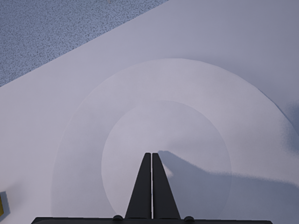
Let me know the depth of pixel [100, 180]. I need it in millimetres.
Estimated at 144 mm.
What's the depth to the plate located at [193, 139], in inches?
Close to 5.4 in.
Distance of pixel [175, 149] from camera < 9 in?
Yes
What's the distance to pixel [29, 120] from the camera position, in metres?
Estimated at 0.204 m.
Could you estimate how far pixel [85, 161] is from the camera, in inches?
The depth is 5.9 in.
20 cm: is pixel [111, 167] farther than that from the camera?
No
